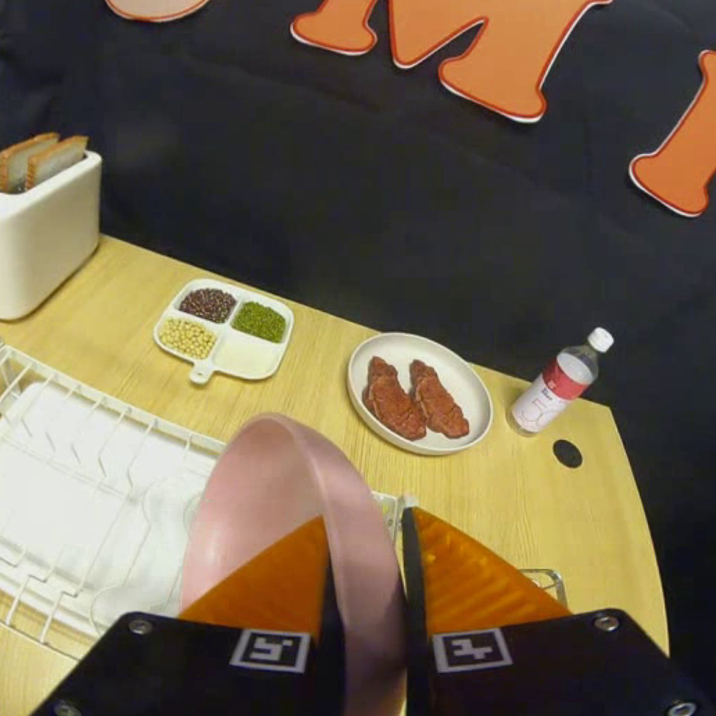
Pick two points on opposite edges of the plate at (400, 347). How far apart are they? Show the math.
Physical span ≈ 19.5 cm
Edges: (350, 361), (488, 430)
Apparent span = sqrt((488 - 350)^2 + (430 - 361)^2) = 154 px
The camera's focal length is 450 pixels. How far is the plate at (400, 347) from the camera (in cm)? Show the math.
Depth = focal length * physical span / apparent span = 450 * 19.5 / 154 = 57.0 cm
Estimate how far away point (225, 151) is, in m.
0.586
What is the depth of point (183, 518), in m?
0.322
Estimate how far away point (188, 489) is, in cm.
34.5
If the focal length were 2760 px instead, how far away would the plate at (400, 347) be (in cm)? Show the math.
Depth = focal length * physical span / apparent span = 2760 * 19.5 / 154 = 349.5 cm
